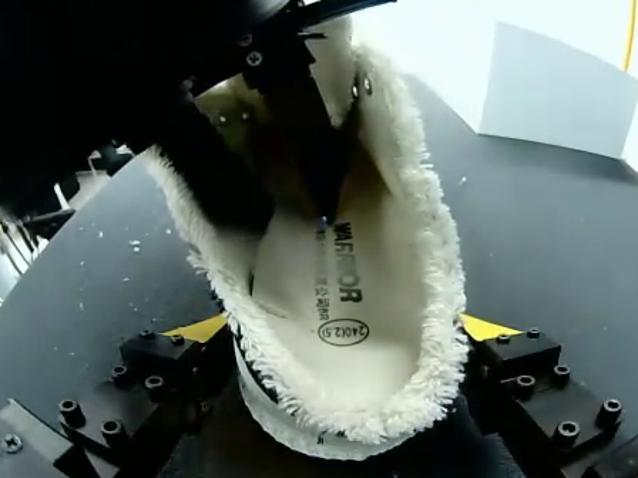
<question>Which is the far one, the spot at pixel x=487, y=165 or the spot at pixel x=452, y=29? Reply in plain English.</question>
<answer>the spot at pixel x=452, y=29</answer>
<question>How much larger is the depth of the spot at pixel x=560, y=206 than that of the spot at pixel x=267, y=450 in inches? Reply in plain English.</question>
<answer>My estimate is 4.0 inches.</answer>
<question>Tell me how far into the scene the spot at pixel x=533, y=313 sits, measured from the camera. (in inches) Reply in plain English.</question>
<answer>4.8 inches or so.</answer>
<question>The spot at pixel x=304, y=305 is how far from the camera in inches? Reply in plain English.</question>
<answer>Depth: 4.4 inches.</answer>
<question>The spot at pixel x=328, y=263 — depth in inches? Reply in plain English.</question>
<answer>Approximately 4.9 inches.</answer>
